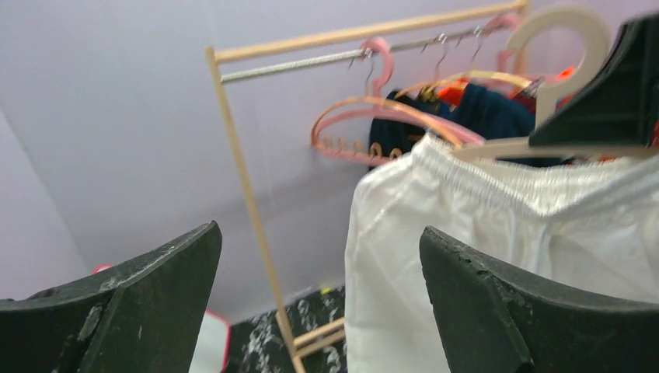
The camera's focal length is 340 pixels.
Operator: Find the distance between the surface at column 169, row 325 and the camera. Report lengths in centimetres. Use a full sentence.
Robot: Along the camera's viewing axis, the surface at column 169, row 325 is 10.1cm out.
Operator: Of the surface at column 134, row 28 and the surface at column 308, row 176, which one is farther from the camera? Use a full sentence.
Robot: Comparing the surface at column 308, row 176 with the surface at column 134, row 28, the object at greater depth is the surface at column 308, row 176.
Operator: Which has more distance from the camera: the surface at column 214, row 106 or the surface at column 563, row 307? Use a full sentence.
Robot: Of the surface at column 563, row 307 and the surface at column 214, row 106, the camera is farther from the surface at column 214, row 106.
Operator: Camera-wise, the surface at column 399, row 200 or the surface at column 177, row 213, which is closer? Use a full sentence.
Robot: Comparing the surface at column 399, row 200 with the surface at column 177, row 213, the nearer to the camera is the surface at column 399, row 200.
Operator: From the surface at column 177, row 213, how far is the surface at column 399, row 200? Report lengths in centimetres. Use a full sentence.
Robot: The segment joining the surface at column 177, row 213 and the surface at column 399, row 200 has a length of 54.0cm.
